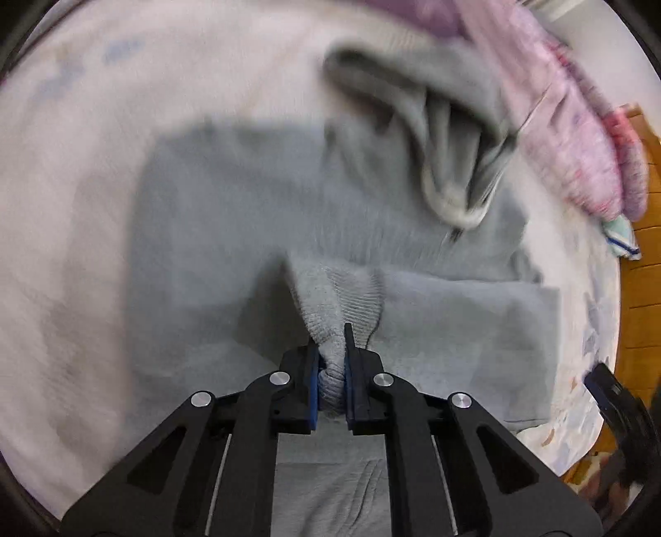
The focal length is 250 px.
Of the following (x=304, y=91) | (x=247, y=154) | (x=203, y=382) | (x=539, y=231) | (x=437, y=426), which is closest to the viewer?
(x=437, y=426)

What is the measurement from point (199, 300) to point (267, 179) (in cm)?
8.9

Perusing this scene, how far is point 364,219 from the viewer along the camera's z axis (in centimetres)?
17.4

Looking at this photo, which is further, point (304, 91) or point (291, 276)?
point (304, 91)

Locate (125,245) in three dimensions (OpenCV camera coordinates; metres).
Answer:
(-0.131, -0.013, 0.121)

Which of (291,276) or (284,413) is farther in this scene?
(291,276)

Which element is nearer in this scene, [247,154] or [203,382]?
[203,382]

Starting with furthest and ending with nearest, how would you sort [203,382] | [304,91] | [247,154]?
[304,91] → [247,154] → [203,382]

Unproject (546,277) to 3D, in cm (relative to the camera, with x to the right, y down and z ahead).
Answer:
(30.9, 1.5, 26.7)

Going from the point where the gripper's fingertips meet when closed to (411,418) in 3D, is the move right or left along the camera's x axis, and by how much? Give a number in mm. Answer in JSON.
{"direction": "right", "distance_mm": 23}

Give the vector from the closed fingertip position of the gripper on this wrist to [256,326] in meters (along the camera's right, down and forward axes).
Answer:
(-0.045, 0.001, 0.015)

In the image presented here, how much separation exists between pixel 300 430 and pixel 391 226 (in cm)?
14.7

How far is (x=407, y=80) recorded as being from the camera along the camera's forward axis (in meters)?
0.182

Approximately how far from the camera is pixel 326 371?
91 millimetres

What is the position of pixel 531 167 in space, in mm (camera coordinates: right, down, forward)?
(331, -165, 299)

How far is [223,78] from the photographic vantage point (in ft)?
0.500

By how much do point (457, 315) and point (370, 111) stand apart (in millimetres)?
191

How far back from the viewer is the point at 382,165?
18.7 cm

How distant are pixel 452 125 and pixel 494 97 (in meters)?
0.085

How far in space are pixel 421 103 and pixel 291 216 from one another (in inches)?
6.31

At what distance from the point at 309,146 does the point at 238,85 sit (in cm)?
8.4

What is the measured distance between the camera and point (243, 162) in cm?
15.4

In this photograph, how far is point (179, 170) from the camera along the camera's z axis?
0.137m

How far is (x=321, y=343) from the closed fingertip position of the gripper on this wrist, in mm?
29

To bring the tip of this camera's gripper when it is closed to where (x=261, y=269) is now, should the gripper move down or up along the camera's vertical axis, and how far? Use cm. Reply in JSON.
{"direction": "up", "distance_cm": 3.3}

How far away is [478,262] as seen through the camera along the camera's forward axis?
20.2 centimetres

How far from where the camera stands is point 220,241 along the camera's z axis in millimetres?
143
